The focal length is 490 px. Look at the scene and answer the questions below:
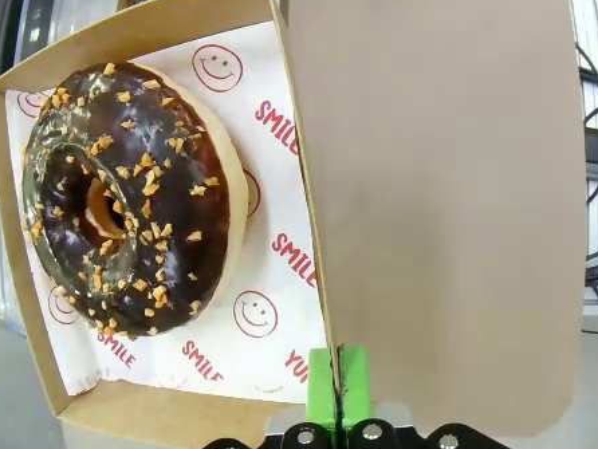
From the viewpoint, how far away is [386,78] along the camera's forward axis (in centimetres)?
39.1

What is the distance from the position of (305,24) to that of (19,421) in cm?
231.3

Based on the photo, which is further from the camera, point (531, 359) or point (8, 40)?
point (531, 359)

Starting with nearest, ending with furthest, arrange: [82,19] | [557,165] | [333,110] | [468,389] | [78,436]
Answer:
[557,165] → [468,389] → [333,110] → [82,19] → [78,436]

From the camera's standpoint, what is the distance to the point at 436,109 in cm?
37.8

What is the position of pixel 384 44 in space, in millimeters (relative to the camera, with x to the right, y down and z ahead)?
(71, -154, 392)

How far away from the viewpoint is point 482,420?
367 millimetres

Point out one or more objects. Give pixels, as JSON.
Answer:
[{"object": "open paper box", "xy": [168, 418]}]

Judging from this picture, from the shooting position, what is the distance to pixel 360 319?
1.319ft

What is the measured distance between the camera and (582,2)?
17.66 inches

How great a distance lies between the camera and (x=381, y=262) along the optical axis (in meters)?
0.396

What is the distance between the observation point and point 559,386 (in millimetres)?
345

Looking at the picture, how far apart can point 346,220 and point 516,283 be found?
0.492 ft

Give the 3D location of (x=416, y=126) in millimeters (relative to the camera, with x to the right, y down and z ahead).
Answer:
(95, -80, 384)

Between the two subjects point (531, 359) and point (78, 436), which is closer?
point (531, 359)

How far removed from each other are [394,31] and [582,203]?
0.694ft

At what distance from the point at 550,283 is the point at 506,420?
4.80 inches

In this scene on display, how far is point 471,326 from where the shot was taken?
1.214 feet
